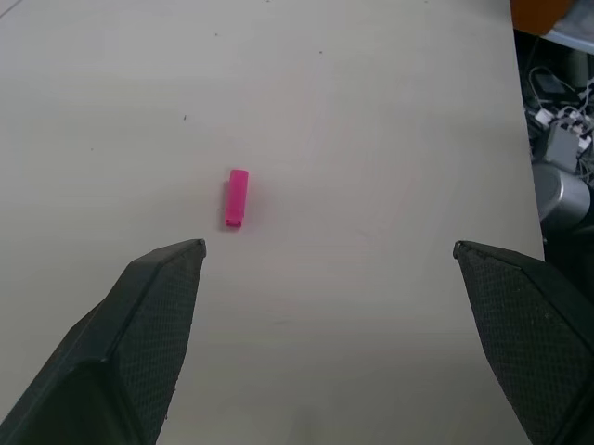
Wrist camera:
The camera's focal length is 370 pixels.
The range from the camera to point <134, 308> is 0.06 metres.
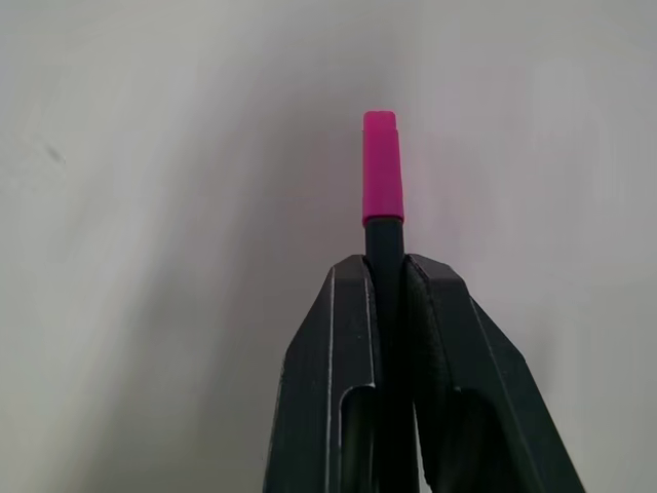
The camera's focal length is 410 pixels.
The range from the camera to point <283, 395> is 0.06 metres.
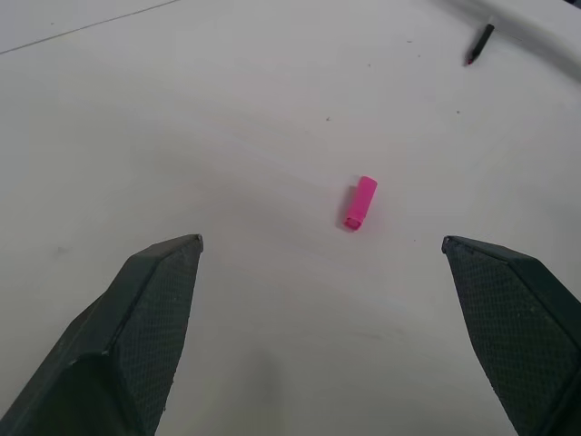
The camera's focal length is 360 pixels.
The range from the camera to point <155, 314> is 0.07 metres.
